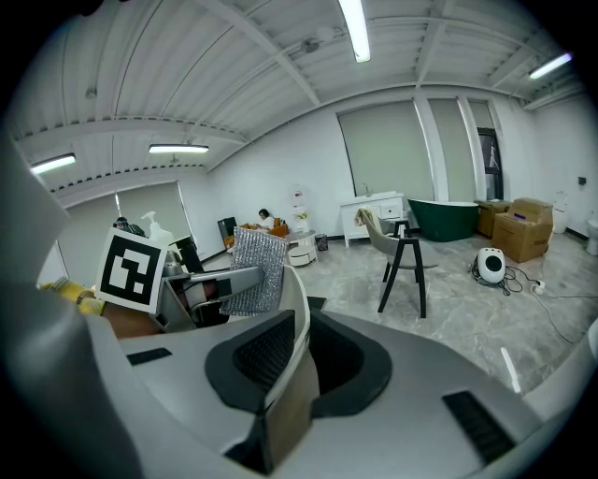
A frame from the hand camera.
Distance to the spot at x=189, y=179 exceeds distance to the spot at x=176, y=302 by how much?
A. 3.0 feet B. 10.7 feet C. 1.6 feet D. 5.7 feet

B. 10.7 feet

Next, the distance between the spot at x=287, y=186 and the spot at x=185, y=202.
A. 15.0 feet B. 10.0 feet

B. 10.0 feet

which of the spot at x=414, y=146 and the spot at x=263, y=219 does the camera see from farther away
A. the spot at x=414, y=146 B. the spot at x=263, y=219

B. the spot at x=263, y=219

